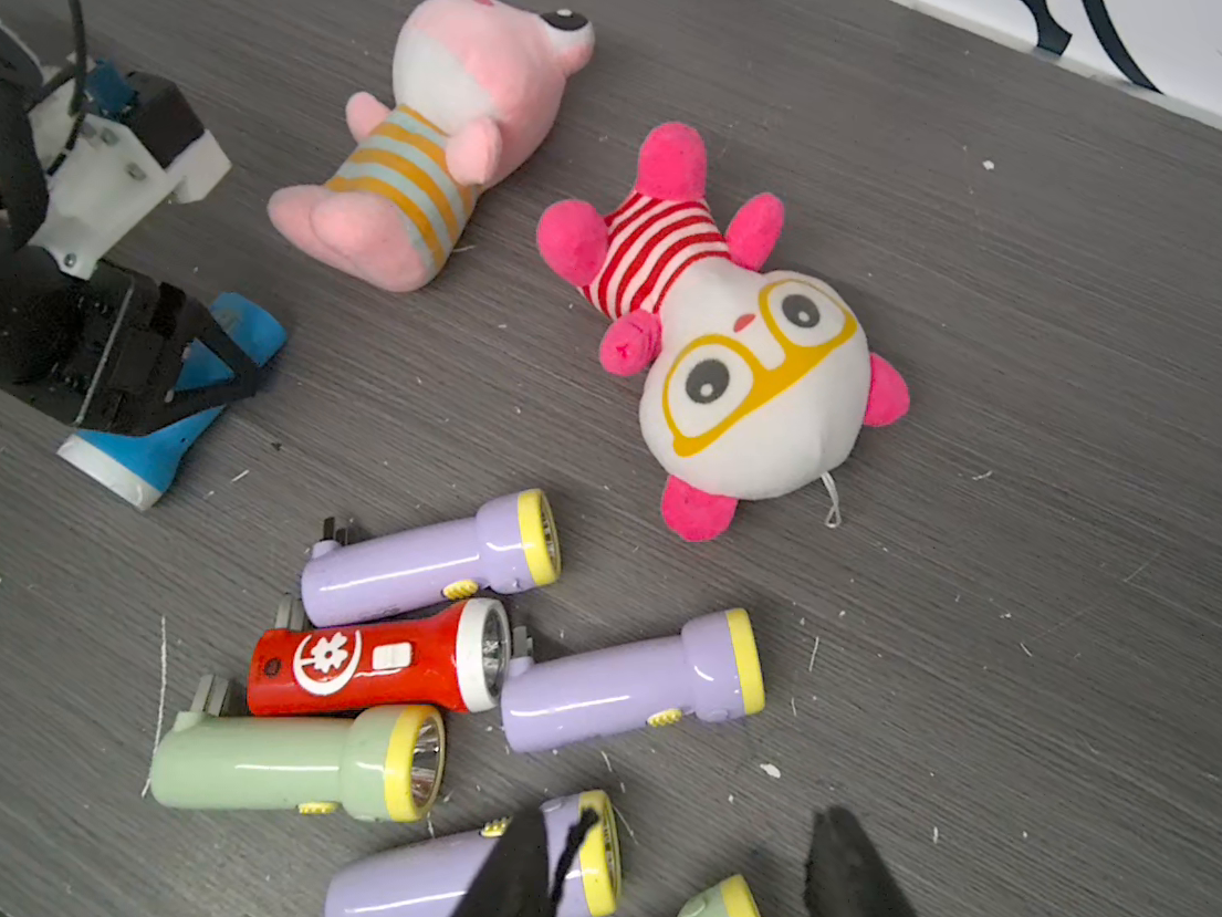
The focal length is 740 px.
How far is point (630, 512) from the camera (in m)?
0.41
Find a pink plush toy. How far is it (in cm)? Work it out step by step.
Pixel: (483, 59)
Endpoints: (333, 266), (527, 11)
Apparent size = √((527 − 333)² + (266 − 11)²) = 320 px
True size ≈ 17.4 cm
Distance from the camera = focal length × true size / apparent size = 740 × 17.4 / 320 = 40.2 cm
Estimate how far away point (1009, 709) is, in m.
0.37
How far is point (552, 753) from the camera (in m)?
0.36
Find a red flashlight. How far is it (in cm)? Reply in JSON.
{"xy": [439, 657], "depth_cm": 33.6}
